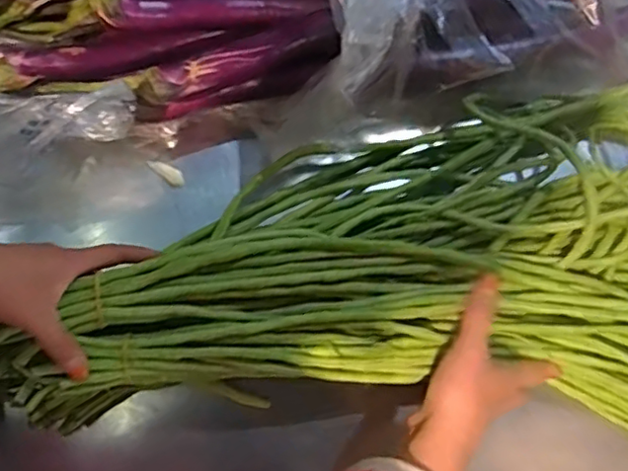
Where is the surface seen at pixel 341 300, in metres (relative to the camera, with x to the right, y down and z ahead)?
(0.017, 0.047, 0.450)

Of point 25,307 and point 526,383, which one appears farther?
point 526,383

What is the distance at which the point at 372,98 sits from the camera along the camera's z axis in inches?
20.44

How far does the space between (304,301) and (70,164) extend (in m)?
0.25

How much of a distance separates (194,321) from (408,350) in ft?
0.52

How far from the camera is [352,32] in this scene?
0.44m

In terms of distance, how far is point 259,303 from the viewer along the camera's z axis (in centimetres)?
43.1

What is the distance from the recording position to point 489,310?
1.436 ft

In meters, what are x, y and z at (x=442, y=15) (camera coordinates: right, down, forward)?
(0.099, -0.175, 0.505)

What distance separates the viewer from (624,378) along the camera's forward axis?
0.51 metres

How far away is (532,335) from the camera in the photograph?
491 millimetres

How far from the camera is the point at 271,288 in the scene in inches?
17.09

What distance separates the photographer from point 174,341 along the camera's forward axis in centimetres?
41.2

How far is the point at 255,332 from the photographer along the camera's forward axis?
42.6 centimetres

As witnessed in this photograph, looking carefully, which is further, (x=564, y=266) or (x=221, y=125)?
(x=221, y=125)

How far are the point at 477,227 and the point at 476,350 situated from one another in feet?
0.42

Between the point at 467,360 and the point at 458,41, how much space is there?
254 mm

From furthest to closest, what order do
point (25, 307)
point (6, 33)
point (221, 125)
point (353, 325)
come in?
point (221, 125) > point (6, 33) > point (353, 325) > point (25, 307)

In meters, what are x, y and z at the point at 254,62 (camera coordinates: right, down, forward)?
(-0.049, -0.139, 0.487)

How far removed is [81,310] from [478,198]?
0.32 meters

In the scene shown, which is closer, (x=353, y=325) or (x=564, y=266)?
(x=353, y=325)

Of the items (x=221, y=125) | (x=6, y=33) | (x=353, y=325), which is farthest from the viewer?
(x=221, y=125)

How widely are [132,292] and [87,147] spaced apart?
17.6 cm
